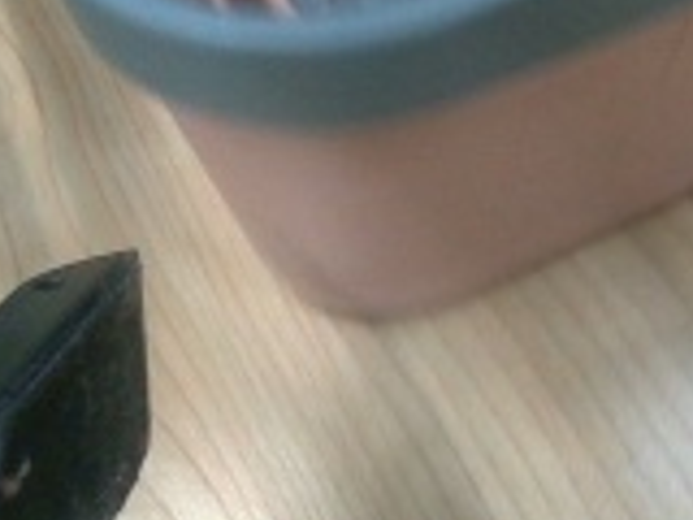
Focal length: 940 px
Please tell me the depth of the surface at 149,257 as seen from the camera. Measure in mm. 187
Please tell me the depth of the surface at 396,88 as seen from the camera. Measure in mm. 98
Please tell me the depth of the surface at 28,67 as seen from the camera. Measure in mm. 212
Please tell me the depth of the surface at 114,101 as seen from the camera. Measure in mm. 205
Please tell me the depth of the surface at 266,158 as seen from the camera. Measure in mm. 122
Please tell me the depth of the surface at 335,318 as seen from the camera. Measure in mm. 176
